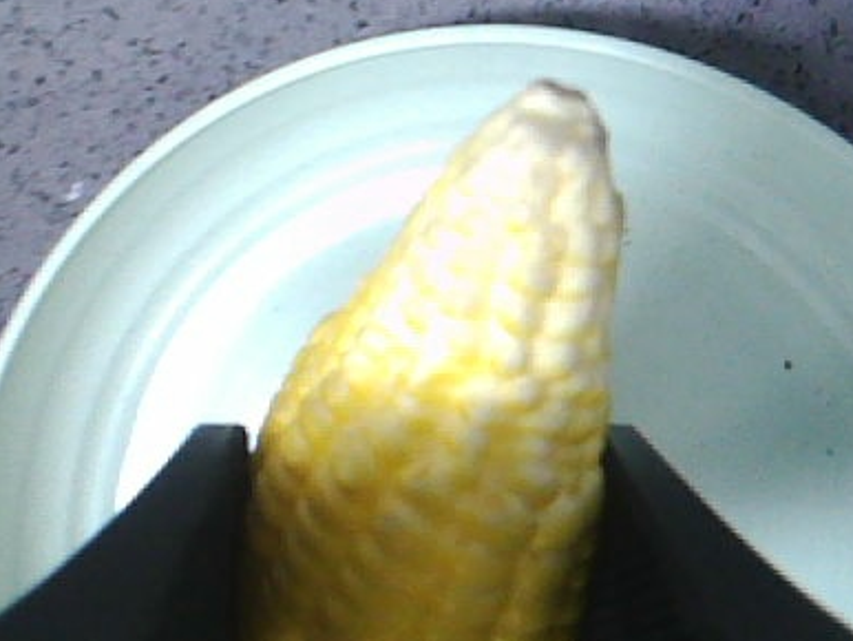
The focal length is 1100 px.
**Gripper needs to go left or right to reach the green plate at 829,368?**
right

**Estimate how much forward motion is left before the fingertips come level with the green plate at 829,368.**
~0.061 m

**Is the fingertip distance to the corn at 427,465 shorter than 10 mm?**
no

